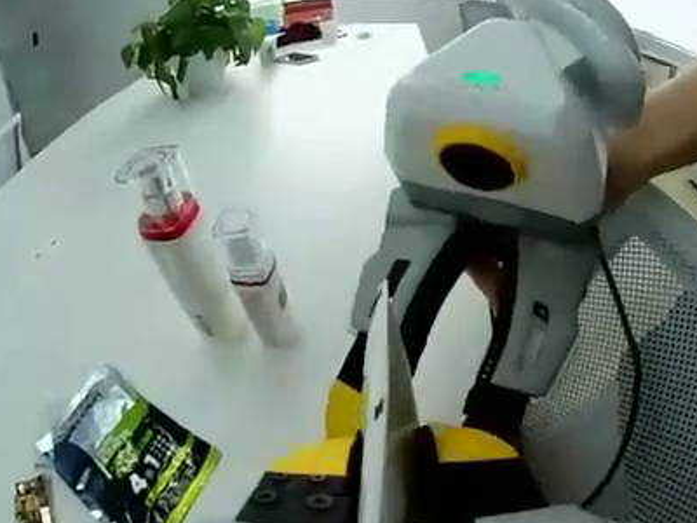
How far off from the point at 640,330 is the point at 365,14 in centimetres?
233.3

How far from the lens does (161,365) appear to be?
0.29m

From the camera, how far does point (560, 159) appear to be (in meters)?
0.08

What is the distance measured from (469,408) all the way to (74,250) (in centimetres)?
53.6

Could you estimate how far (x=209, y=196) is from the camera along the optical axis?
471 millimetres

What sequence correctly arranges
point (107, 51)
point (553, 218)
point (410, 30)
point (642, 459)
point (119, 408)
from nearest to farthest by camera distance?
point (553, 218) → point (642, 459) → point (119, 408) → point (410, 30) → point (107, 51)

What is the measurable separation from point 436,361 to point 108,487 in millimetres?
285

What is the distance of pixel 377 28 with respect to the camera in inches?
55.51

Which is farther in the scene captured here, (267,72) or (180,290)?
(267,72)

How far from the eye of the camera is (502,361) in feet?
0.40

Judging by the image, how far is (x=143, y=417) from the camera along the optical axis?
0.809 ft

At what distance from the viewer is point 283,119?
64.2 cm

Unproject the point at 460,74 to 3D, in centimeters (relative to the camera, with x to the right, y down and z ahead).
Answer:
(2.9, -5.0, 8.5)

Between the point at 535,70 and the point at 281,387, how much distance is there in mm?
260

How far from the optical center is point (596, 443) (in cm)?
20.2

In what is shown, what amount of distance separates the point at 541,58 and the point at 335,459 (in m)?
0.13

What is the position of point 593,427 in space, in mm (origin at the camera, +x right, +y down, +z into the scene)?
(182, 128, 211)

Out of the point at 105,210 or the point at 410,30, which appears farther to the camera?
the point at 410,30

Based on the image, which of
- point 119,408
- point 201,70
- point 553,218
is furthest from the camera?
point 201,70

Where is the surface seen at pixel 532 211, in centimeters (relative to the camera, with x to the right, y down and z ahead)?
(6.2, -1.7, 11.2)

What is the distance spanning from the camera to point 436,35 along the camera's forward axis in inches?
76.39

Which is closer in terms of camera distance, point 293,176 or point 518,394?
point 518,394

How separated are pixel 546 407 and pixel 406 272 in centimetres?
18.7
